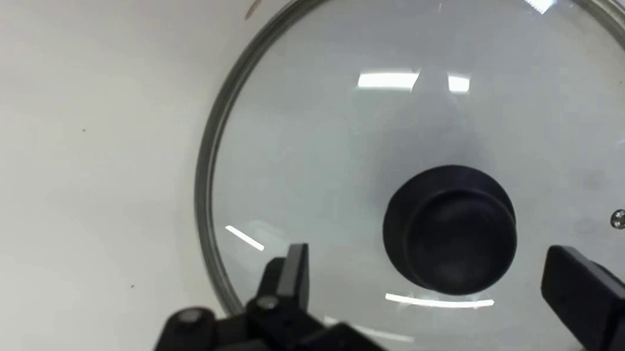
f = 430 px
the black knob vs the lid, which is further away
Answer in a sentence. Comparing how far the black knob and the lid are from the camera, the farther is the lid.
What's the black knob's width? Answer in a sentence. Edge to edge, the black knob spans 5.7 cm.
